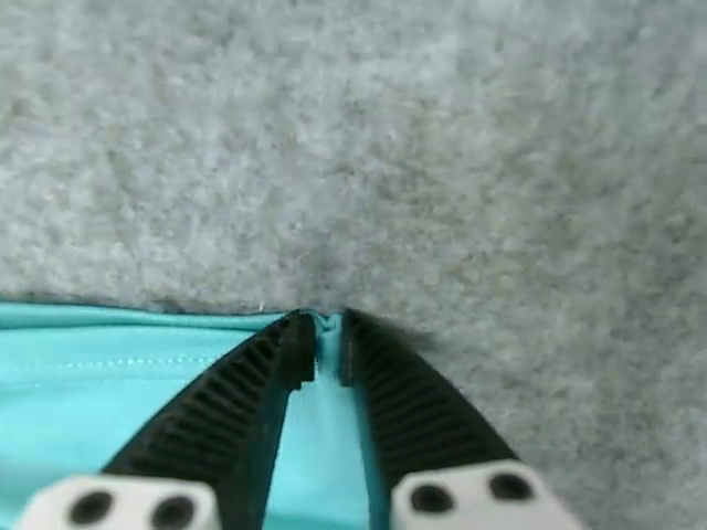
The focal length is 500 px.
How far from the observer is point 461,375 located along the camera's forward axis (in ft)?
0.425

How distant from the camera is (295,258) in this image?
122 millimetres

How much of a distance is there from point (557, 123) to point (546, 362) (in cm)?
5.8

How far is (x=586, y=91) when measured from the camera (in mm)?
99

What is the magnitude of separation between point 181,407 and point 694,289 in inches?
4.46

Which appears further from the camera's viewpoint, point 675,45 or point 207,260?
point 207,260

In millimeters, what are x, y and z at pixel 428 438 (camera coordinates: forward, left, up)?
(90, -14, -32)

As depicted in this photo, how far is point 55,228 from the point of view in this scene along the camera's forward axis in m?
0.125

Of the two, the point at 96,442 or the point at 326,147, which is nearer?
the point at 326,147

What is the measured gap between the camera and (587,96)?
9.9cm

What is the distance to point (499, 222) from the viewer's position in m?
0.112

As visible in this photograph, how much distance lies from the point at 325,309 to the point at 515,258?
48 millimetres

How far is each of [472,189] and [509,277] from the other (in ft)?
0.076

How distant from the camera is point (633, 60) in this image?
3.76 inches

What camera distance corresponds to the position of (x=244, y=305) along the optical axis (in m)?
0.130

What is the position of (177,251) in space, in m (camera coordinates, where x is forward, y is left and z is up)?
(0.124, 0.042, 0.002)

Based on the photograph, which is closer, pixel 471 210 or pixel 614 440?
pixel 471 210

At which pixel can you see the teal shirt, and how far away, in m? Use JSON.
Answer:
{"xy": [112, 377], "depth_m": 0.135}
